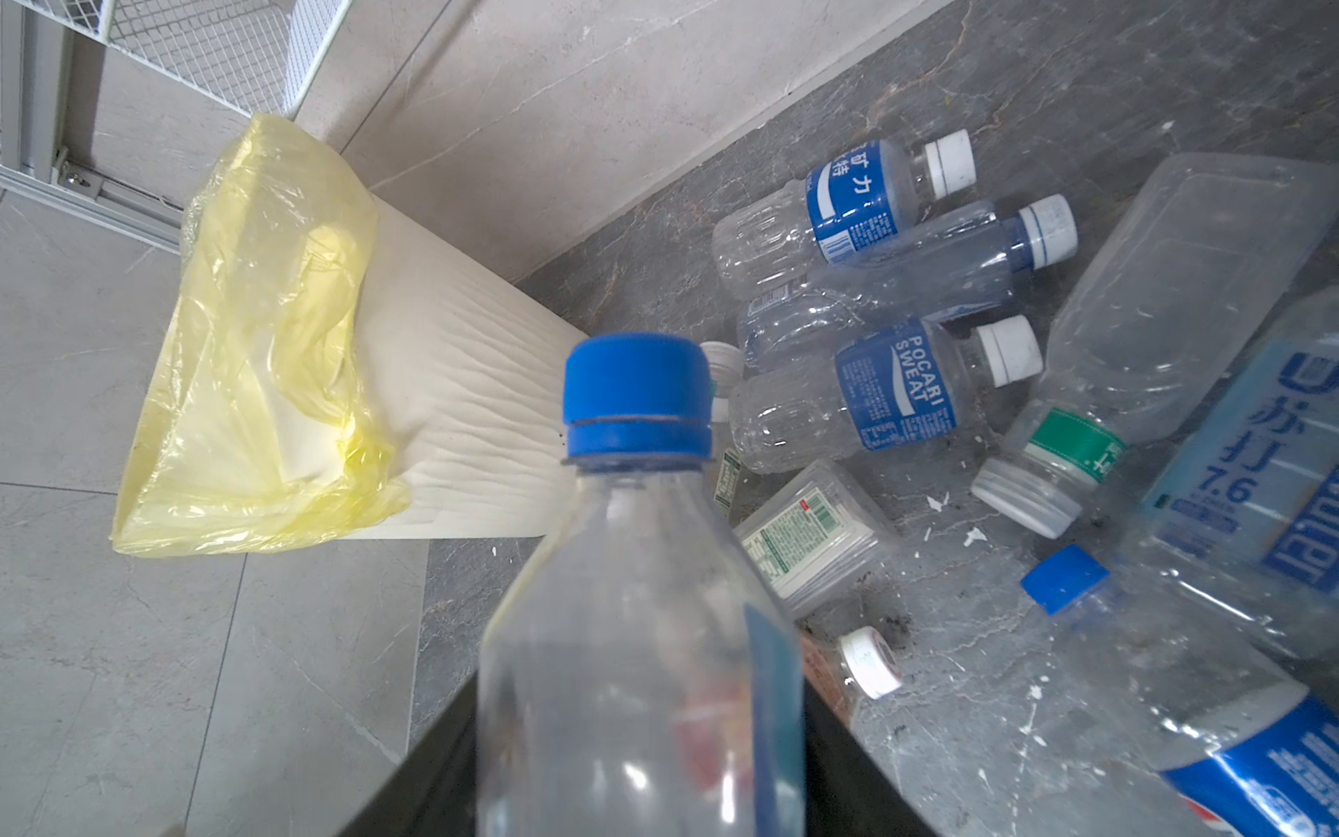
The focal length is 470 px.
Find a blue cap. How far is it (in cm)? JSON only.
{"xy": [637, 395], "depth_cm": 7.7}
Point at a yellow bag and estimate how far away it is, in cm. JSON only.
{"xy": [253, 347], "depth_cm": 22.5}
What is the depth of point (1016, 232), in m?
0.244
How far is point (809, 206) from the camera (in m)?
0.305
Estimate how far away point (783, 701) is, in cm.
6.8
